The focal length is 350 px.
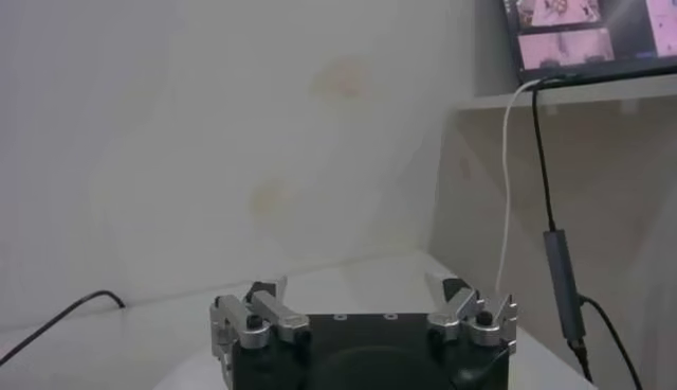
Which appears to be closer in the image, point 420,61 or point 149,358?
point 149,358

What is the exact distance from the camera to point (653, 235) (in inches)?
30.60

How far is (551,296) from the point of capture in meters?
0.756

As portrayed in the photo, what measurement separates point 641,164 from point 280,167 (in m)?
0.758

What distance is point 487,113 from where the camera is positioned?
0.657 metres

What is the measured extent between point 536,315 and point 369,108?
0.583 meters

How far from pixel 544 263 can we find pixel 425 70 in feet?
1.567

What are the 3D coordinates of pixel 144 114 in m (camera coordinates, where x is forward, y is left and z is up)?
(0.528, 0.300, 0.132)

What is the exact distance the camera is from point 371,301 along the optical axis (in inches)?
19.88

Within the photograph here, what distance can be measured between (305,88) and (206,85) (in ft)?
0.504

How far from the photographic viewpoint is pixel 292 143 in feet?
1.922

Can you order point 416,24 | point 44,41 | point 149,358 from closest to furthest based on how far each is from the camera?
point 149,358
point 44,41
point 416,24

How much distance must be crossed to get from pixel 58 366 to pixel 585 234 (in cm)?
95.3

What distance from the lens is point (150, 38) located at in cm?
51.0

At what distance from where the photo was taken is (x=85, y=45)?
0.494m

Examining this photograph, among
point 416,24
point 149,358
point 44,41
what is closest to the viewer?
point 149,358

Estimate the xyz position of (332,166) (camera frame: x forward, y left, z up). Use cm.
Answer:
(60.9, 1.5, 6.0)

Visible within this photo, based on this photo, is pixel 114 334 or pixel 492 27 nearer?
pixel 114 334

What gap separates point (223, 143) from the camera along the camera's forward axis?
56.1cm

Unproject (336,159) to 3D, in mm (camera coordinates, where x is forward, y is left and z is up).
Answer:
(608, 8, 73)

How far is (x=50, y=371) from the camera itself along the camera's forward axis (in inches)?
16.80

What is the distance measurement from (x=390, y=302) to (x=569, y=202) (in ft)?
1.621
